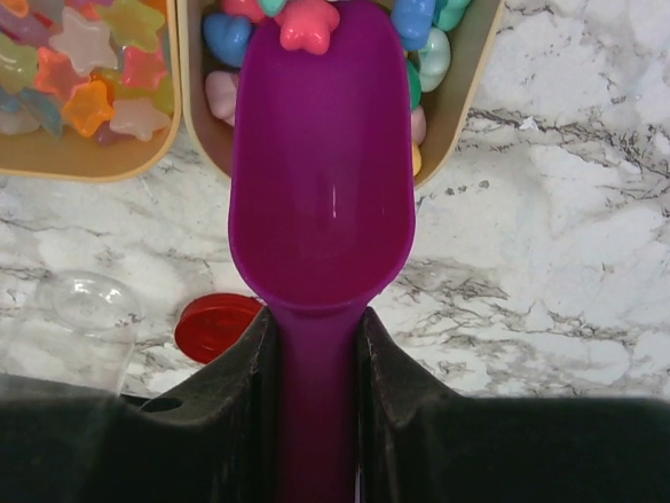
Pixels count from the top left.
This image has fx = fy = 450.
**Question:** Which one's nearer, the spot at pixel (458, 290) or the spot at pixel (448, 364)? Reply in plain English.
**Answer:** The spot at pixel (458, 290) is nearer.

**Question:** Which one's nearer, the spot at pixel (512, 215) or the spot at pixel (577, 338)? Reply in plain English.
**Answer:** The spot at pixel (512, 215) is nearer.

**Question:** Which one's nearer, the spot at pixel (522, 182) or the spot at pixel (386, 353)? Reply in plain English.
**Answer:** The spot at pixel (386, 353) is nearer.

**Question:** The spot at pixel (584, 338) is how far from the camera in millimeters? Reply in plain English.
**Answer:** About 347 mm.

